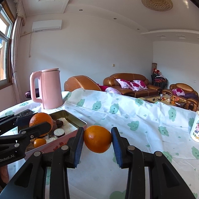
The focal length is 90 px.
How much further from the camera does point (99, 50) appear to be than point (35, 147)? I need it in centimeters. A rough figure will do. Return JSON.
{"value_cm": 240}
Is the pink plastic kettle at pixel (50, 89) in excess of 90 cm from the lens? Return JSON.
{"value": false}
how far behind point (157, 154), depth-wise, is point (48, 137)? I need it in centimeters. A rough figure will do. Return JSON.
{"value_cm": 16}
Measure how much further back point (159, 83) is relative to point (113, 109). I need it in centimeters. A rough figure will do. Return JSON.
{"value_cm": 291}
